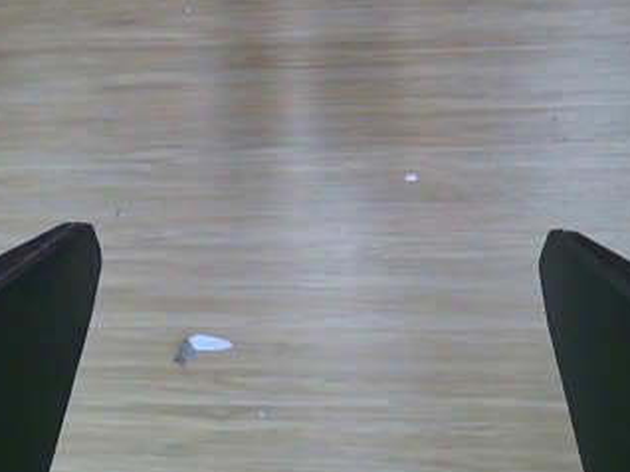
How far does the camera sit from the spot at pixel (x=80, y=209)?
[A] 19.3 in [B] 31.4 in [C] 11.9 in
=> C
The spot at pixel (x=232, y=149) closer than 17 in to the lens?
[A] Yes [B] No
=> A
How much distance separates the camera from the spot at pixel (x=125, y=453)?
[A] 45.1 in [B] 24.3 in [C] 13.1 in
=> C
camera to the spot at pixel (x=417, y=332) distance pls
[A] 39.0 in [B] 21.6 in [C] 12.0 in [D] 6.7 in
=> C
